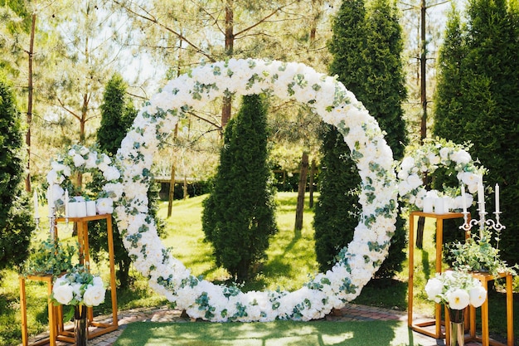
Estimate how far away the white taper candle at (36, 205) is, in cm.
466.8
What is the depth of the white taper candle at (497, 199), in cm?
442.6
